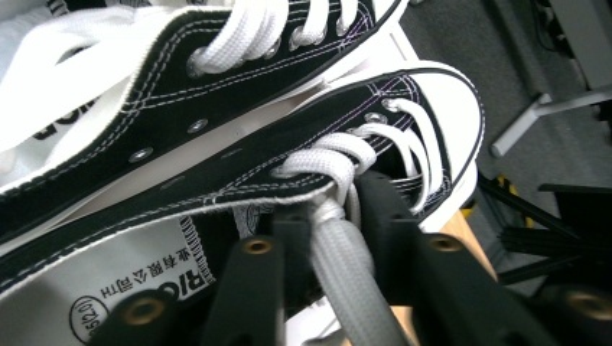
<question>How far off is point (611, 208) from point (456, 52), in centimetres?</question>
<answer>Just about 83.4 cm.</answer>
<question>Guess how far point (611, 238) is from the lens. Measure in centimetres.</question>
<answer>Roughly 107.6 cm.</answer>
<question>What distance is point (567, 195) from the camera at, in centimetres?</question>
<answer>Estimated at 115.9 cm.</answer>
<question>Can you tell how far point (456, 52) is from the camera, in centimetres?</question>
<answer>Around 141.6 cm.</answer>
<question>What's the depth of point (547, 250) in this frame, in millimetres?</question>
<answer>About 1214 mm from the camera.</answer>
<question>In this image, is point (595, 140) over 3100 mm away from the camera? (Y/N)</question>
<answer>N.</answer>
